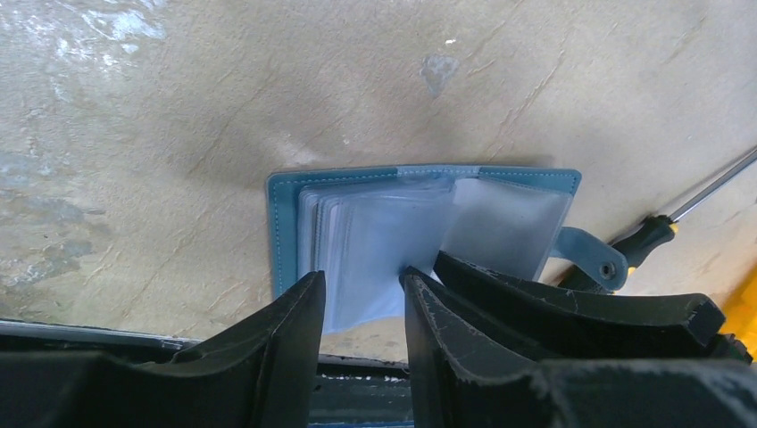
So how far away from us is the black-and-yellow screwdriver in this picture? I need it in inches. 10.6
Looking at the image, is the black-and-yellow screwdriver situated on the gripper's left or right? right
